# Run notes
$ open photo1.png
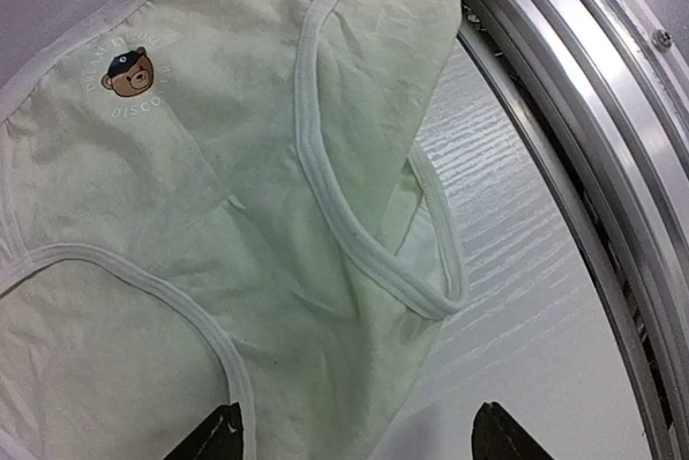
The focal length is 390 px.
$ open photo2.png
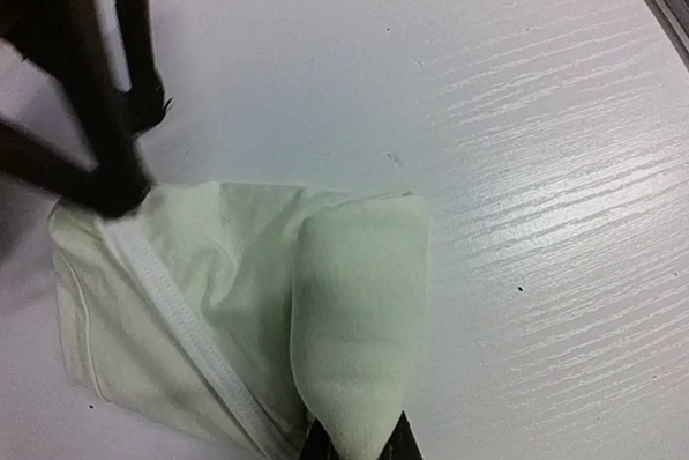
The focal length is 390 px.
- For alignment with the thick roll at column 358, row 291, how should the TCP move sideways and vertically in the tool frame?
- 0.0 cm to the right and 3.5 cm up.
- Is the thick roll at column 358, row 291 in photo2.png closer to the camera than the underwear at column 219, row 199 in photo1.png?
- Yes.
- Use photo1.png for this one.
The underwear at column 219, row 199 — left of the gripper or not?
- Yes.
